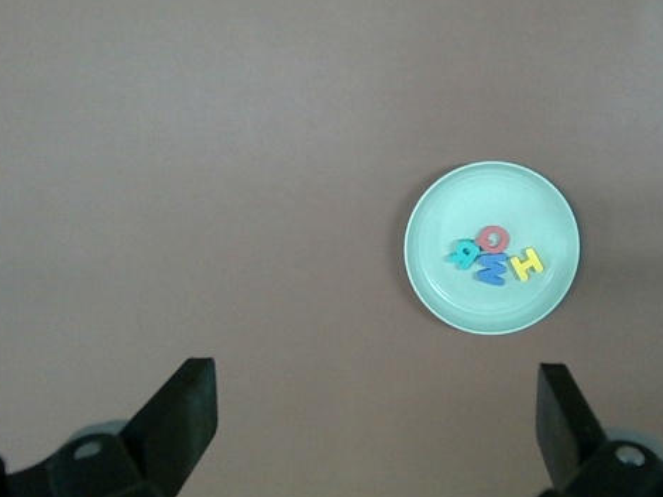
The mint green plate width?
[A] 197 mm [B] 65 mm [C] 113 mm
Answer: A
